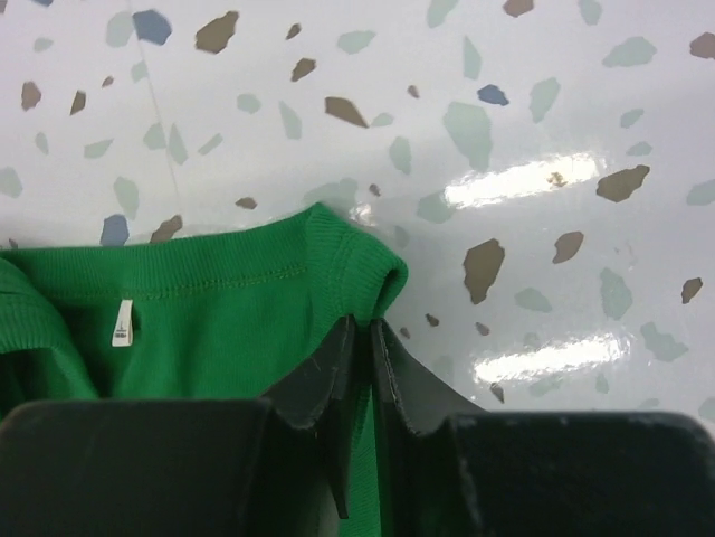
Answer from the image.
<question>Please report the left/right offset of the green cloth @ (235, 308) from the gripper. Use m.</question>
<answer>0.051 left</answer>
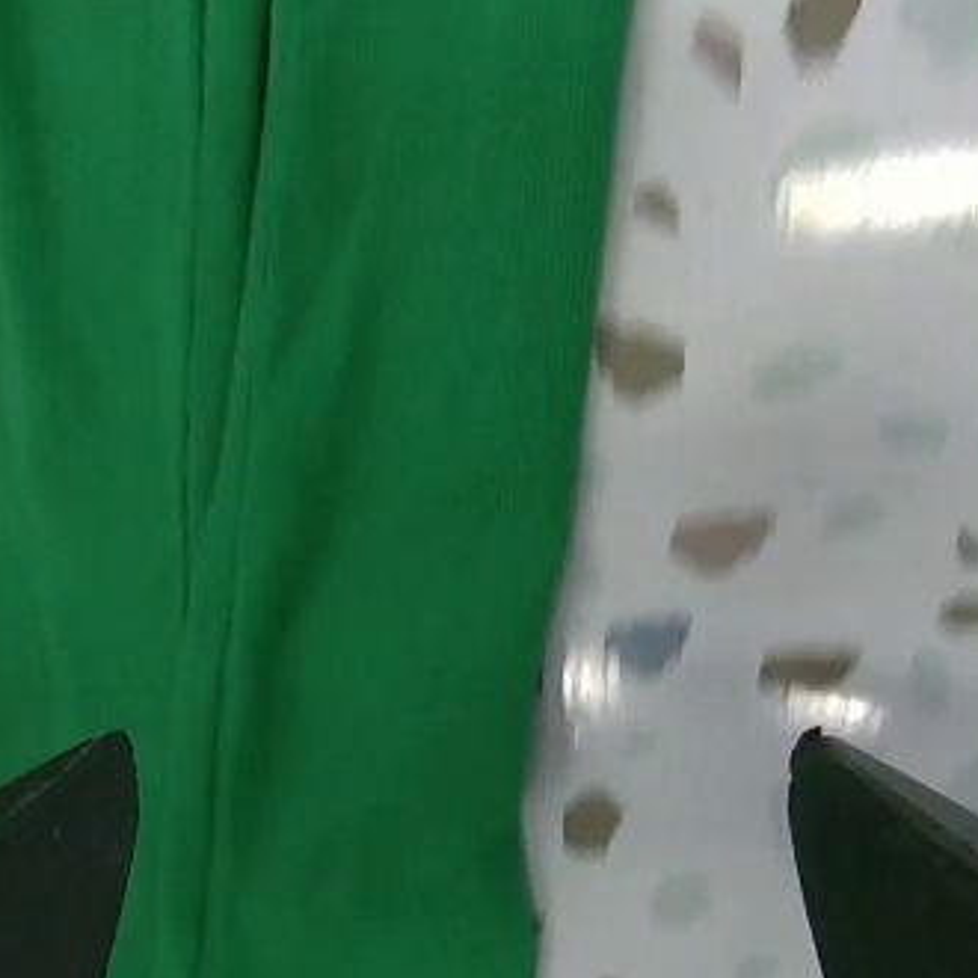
<question>Please report the left/right offset of the green cloth @ (253, 164) from the gripper. Use m.</question>
<answer>0.044 left</answer>
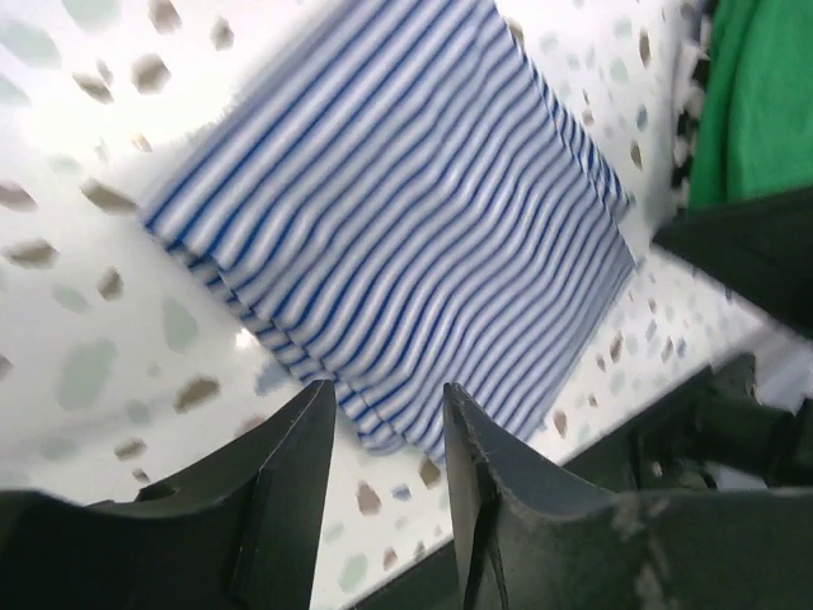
<question>Please report the left/right offset of the green cloth @ (727, 22) from the gripper. Use m.</question>
<answer>0.221 right</answer>
